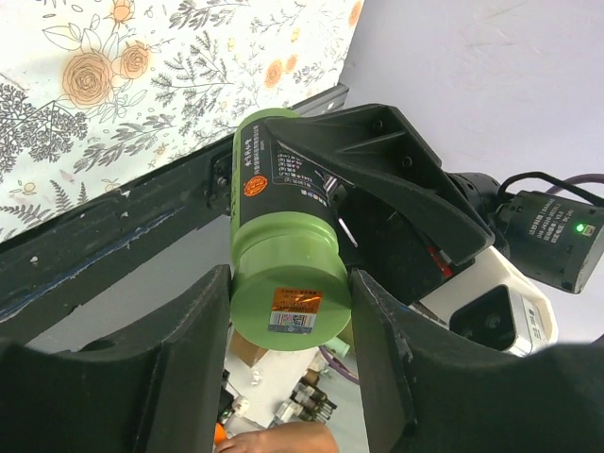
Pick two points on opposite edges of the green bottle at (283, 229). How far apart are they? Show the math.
Actual size: about 4.4 cm
Endpoints: (231, 229), (334, 229)
Apparent size = 334 - 231 = 103 px
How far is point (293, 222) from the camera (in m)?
0.150
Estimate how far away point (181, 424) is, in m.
0.078
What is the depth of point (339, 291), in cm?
14.0
